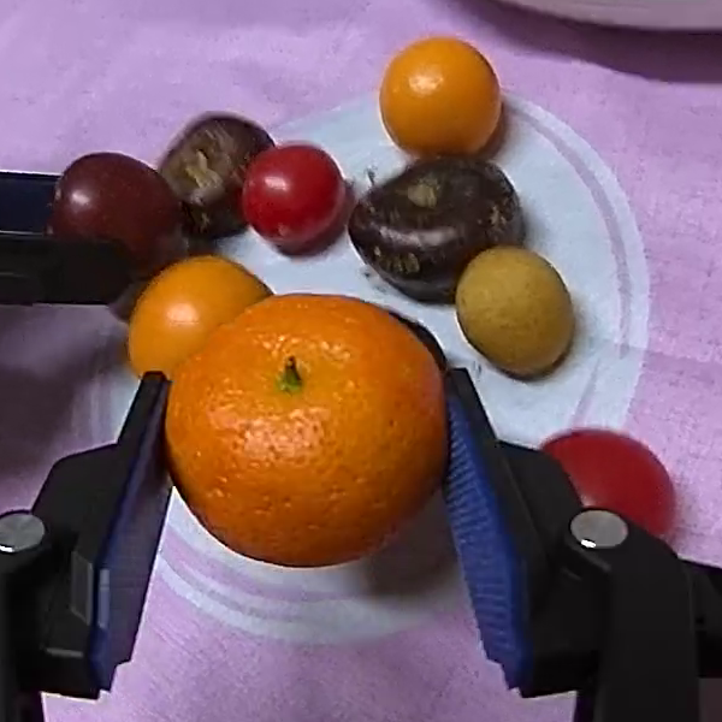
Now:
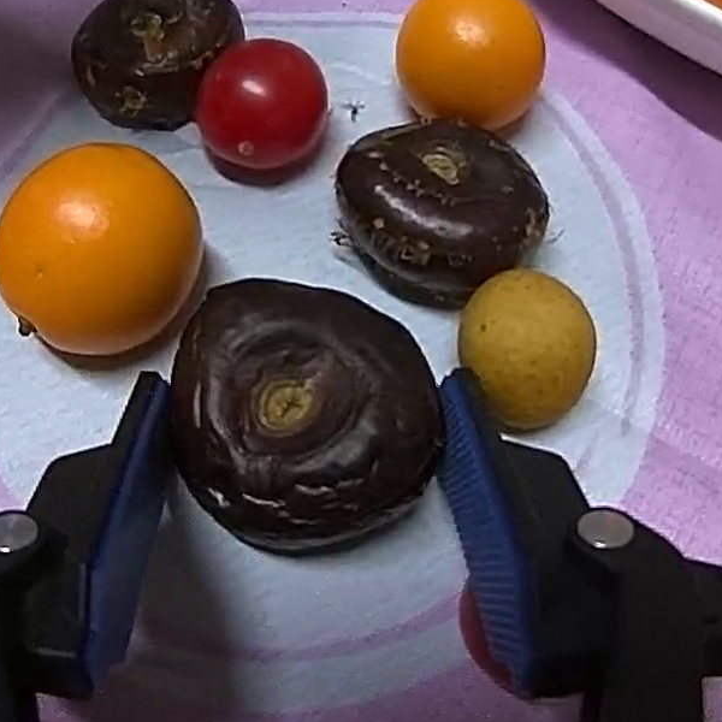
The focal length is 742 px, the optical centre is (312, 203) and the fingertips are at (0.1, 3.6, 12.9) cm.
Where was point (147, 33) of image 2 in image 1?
[196, 168]
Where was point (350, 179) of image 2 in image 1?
[354, 227]
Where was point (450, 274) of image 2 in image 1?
[444, 273]
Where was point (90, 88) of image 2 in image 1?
[176, 222]
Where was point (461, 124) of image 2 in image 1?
[437, 157]
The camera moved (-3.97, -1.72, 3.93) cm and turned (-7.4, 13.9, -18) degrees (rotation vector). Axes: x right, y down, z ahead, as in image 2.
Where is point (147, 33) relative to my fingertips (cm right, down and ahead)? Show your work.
Same point in image 1: (196, 168)
Lens distortion: small
Without the rotation = (196, 168) rotated by (7.4, -13.9, 18) degrees = (34, -1)
Parallax in x = 34 - 147 = -113 px
Pixels from centre = 34 - 312 = -278 px
Depth = (focal length · move right - pixels from centre · move ahead) / parallax = (742 · (-3.97) - (-278) · 3.93) / (-113) = (-2945.74 - (-1092.54)) / (-113) = -1853.2 / (-113) = 16.4 cm
Right of the camera ≈ -3.8 cm
Down from the camera ≈ -3.9 cm
From the fingertips = (right, down, depth) - fingertips = (-3.8, -3.9, 16.4) - (0.1, 3.6, 12.9) = (-3.9, -7.5, 3.5) cm
Is that point where the fingertips would close? no
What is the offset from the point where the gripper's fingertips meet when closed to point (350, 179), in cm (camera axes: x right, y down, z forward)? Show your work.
Same point in image 1: (354, 227)
Lens distortion: small
Without the rotation = (354, 227) rotated by (7.4, -13.9, 18) degrees = (180, 115)
Parallax in x = 180 - 350 = -170 px
Pixels from centre = 180 - 312 = -132 px
Depth = (focal length · move right - pixels from centre · move ahead) / parallax = (742 · (-3.97) - (-132) · 3.93) / (-170) = (-2945.74 - (-518.76)) / (-170) = -2426.98 / (-170) = 14.3 cm
Right of the camera = (x - centre x) · depth / focal length = (350 - 312) · 14.3 / 742 = 0.7 cm
Down from the camera = (y - centre y) · depth / focal length = (179 - 203) · 14.3 / 742 = -0.5 cm
From the fingertips = (right, down, depth) - fingertips = (0.7, -0.5, 14.3) - (0.1, 3.6, 12.9) = (0.6, -4.1, 1.4) cm
Is that point where the fingertips would close? no
